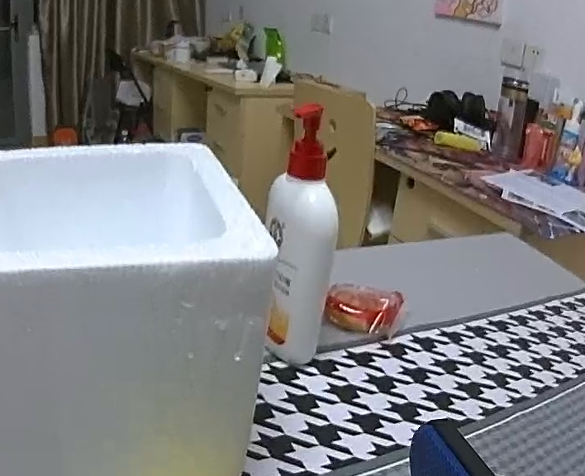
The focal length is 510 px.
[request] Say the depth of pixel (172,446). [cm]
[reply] 23.8 cm
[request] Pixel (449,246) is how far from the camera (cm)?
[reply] 65.5 cm
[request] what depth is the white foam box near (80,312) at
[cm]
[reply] 18.9 cm
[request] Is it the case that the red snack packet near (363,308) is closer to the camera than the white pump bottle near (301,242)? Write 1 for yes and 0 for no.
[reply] 0
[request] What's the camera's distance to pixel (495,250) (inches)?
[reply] 26.4 in
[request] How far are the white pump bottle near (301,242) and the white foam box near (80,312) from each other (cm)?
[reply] 18.9 cm
